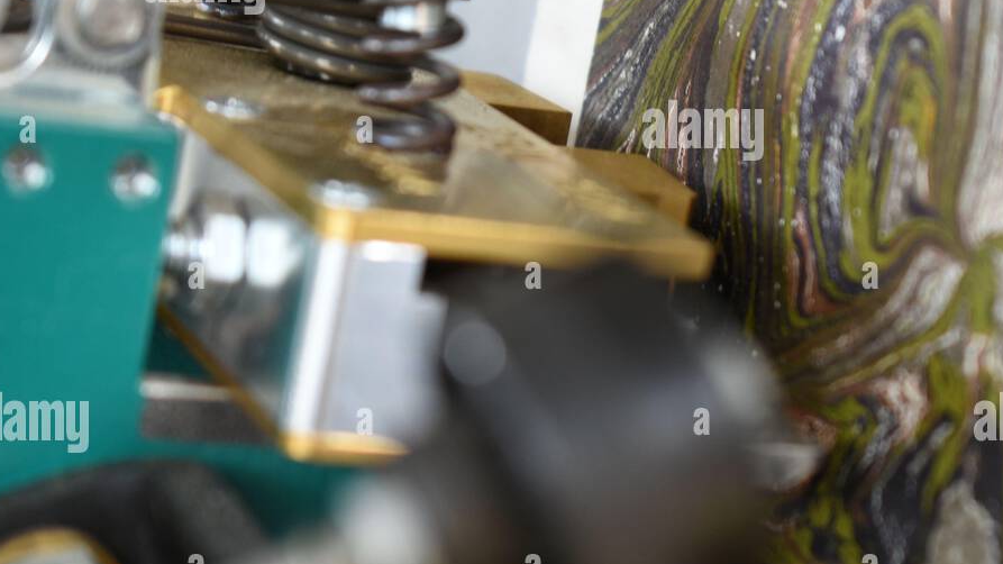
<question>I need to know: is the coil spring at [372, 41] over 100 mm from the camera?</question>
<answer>Yes.</answer>
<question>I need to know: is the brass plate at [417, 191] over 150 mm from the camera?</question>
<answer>Yes.</answer>
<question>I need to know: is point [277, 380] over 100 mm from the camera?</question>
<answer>Yes.</answer>
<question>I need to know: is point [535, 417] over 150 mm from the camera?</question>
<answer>Yes.</answer>
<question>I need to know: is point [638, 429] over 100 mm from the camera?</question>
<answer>Yes.</answer>
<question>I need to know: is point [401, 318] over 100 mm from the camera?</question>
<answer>Yes.</answer>
